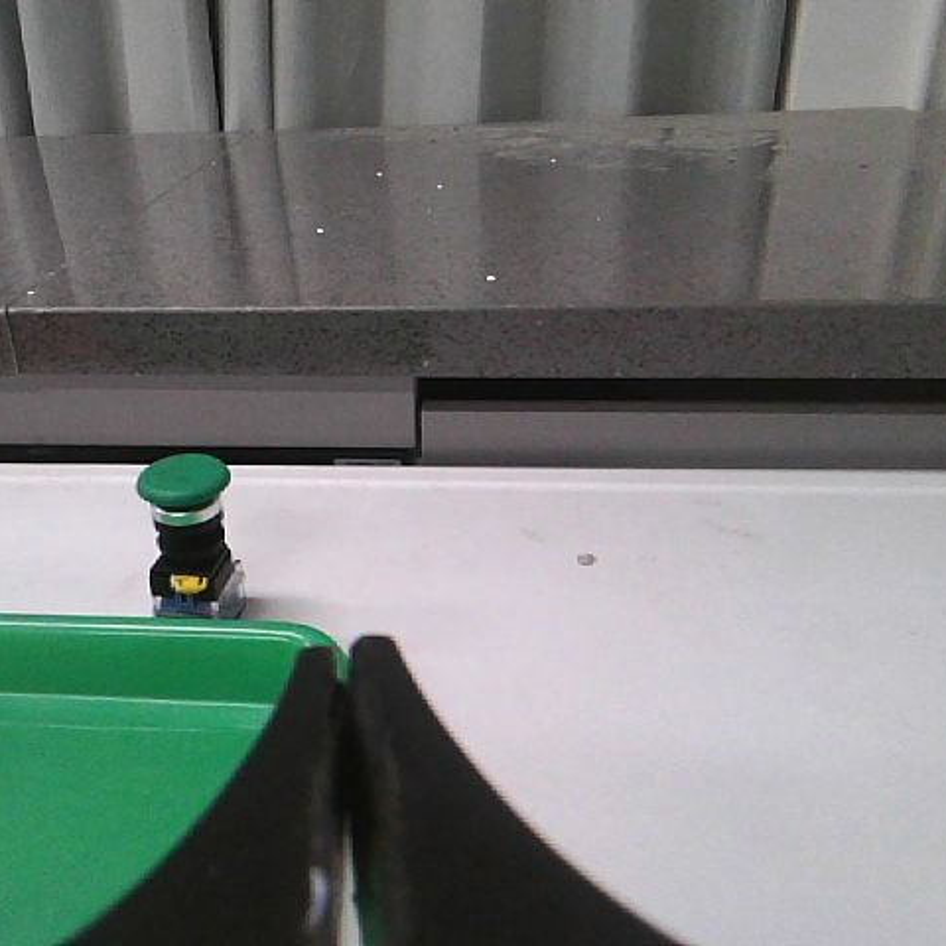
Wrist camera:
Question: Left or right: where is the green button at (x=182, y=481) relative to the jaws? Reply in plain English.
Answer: Left.

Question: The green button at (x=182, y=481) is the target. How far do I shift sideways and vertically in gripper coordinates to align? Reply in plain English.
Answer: Move 0.068 metres to the left and 0.079 metres down.

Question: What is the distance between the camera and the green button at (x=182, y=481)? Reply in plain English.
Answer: About 0.394 metres from the camera.

